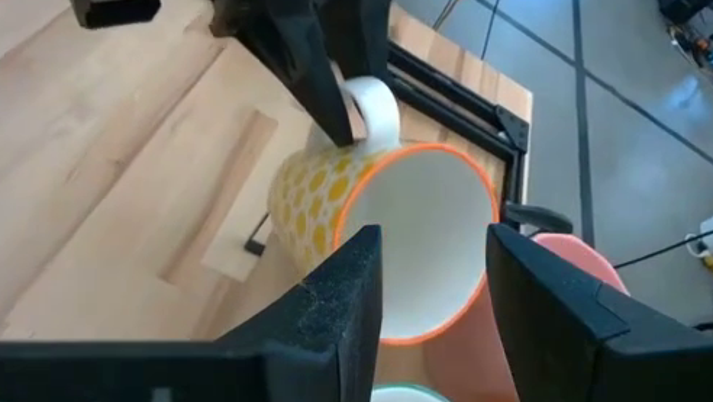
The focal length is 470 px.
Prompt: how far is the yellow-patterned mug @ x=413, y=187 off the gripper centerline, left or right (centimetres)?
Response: Left: 0.2 centimetres

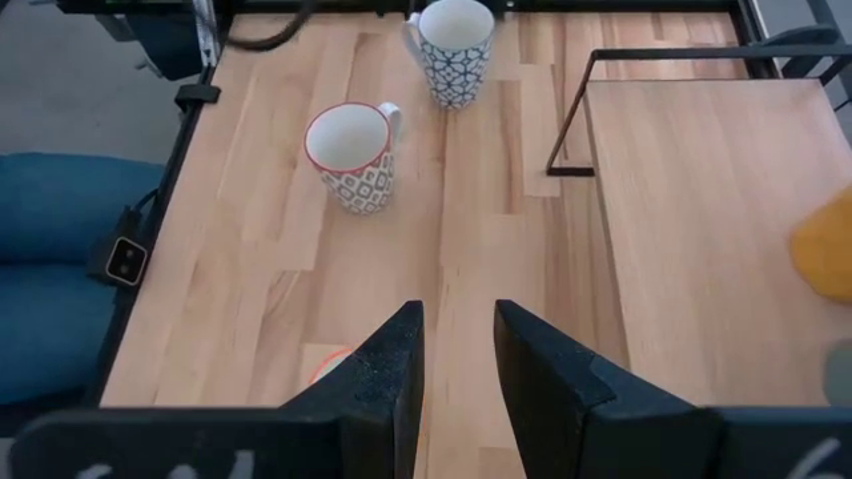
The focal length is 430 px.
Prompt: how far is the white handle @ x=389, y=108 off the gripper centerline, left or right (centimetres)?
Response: Left: 4.4 centimetres

